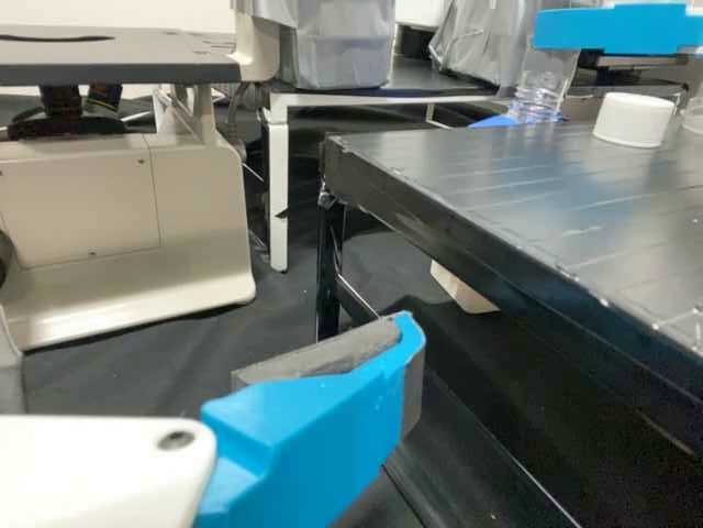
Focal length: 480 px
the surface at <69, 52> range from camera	28 centimeters
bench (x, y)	<495, 208>
